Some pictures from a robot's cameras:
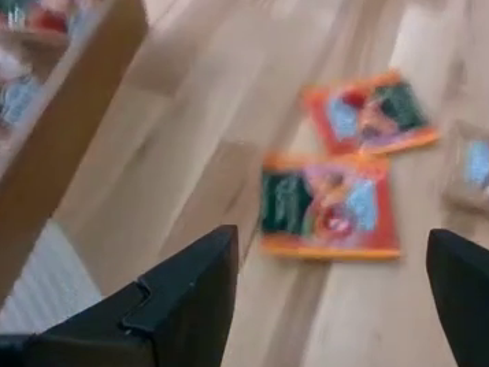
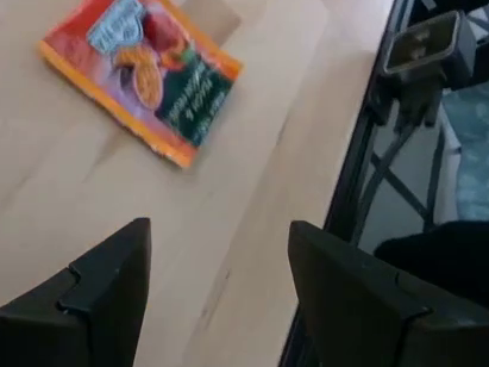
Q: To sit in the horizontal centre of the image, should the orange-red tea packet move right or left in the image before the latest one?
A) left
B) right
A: A) left
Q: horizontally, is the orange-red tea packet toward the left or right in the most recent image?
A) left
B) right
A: A) left
